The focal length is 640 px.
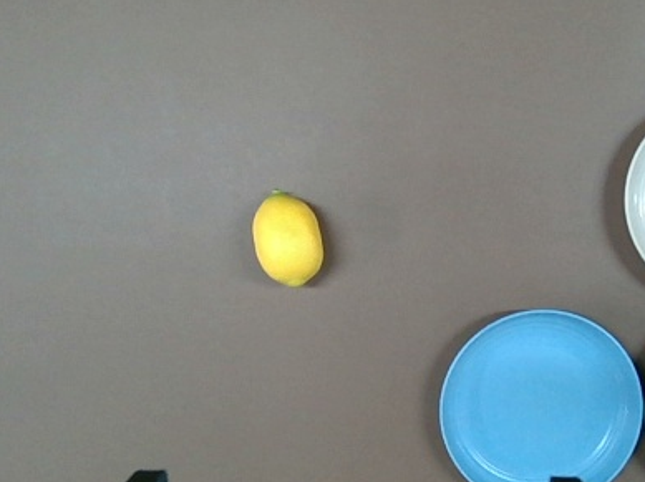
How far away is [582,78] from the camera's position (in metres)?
0.608

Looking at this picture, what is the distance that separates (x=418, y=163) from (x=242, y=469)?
35.7 cm

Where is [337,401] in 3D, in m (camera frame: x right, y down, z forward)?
(0.016, 0.162, 0.645)

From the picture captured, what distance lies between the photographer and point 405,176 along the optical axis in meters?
0.632

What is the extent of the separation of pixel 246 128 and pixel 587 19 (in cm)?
35.0

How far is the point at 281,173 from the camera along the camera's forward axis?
64.6cm

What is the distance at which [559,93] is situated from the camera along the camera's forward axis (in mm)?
611

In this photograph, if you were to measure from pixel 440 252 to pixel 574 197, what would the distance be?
0.470 feet

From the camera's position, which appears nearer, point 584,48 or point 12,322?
point 584,48

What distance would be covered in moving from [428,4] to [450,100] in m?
0.095

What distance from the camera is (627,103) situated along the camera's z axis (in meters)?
0.603

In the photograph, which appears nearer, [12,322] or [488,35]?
[488,35]

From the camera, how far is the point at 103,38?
663 mm

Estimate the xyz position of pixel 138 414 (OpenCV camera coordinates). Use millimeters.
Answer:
(-184, 177, 669)

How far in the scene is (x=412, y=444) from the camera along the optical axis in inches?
25.08

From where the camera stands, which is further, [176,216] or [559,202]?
[176,216]

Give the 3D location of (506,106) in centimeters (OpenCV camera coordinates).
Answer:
(18.1, -13.2, 61.8)

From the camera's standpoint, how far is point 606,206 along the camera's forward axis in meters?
0.608

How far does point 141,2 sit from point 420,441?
0.514 m

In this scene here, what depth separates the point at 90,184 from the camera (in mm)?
669

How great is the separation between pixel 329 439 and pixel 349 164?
0.909ft
